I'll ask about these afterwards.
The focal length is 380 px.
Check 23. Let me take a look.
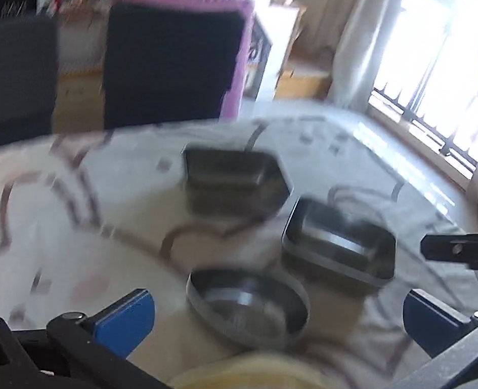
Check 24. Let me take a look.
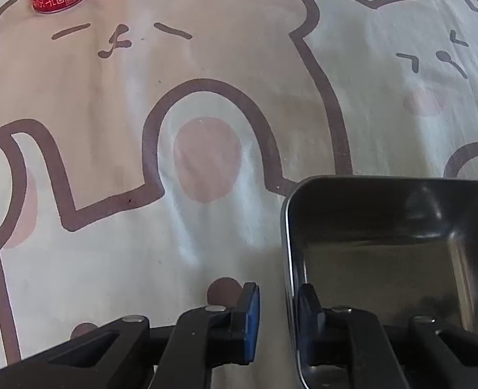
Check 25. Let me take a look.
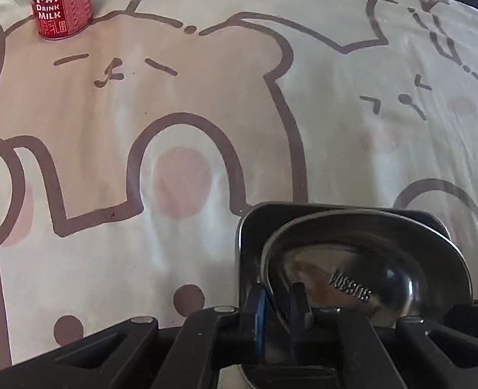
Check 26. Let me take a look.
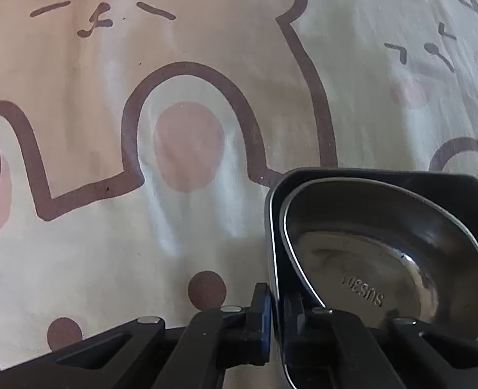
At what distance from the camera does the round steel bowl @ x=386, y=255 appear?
Judging by eye, the round steel bowl @ x=386, y=255 is 18.2 cm from the camera.
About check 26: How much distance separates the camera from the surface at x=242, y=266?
Judging by eye, the surface at x=242, y=266 is 19.6 cm from the camera.
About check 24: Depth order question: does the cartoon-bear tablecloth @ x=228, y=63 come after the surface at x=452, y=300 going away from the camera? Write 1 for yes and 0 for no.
1
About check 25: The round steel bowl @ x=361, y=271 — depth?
The picture puts the round steel bowl @ x=361, y=271 at a depth of 18.0 cm.
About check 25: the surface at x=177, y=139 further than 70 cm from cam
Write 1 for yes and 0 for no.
0
